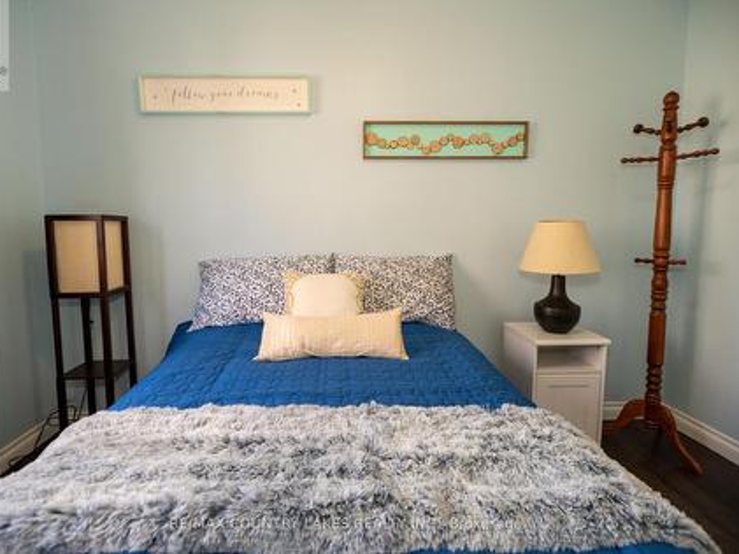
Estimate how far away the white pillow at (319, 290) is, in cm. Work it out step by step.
Edges: (285, 293), (362, 295)
Real size ≈ 36.3 cm
Size in pixels = √((362 - 285)² + (295 - 293)²) = 77 px
Focal length ≈ 390 px
Distance = focal length × real size / size in pixels = 390 × 36.3 / 77 = 183.9 cm
